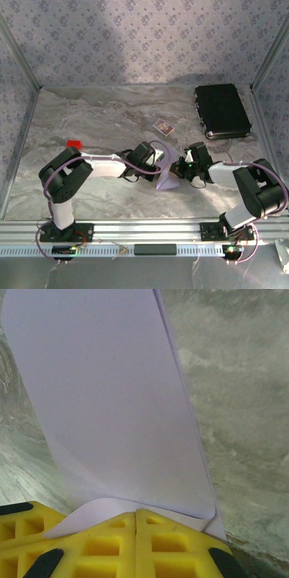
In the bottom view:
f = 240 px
Q: Depth order question: does the spot at (6, 440) come after the paper at (111, 409) going away from the camera? (Y/N)
A: Y
Q: I want to know how far the spot at (62, 509) is from the camera. (in m) Round it.
A: 0.16 m
Q: How much farther than the spot at (223, 313) is the spot at (100, 505) from the camera in m? Round it.
A: 0.06 m
Q: Give me the range from the camera to the spot at (86, 434). (in m) Round it.
A: 0.11 m
Q: Does the spot at (92, 454) appear closer to the camera than the spot at (219, 497) in this picture? (Y/N)
A: N
Q: Give me the direct distance from the paper at (111, 409) to the spot at (92, 454). (in m) Round it.
A: 0.03 m
